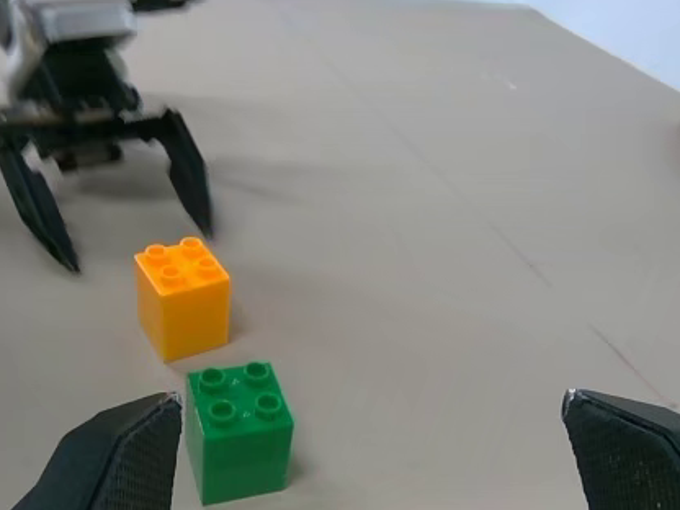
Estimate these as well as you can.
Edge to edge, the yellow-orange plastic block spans 4.2 cm.
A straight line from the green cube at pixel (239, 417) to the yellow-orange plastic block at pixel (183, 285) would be 7.4 cm long.
